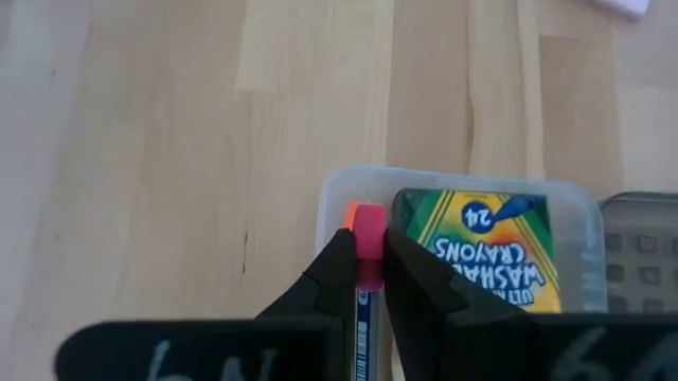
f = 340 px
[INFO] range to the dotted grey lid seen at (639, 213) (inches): 7.2
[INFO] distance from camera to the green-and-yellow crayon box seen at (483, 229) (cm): 15.9
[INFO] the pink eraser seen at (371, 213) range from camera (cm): 10.0
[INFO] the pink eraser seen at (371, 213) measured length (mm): 16
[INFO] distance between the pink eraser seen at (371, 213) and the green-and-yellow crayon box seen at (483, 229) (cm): 8.4
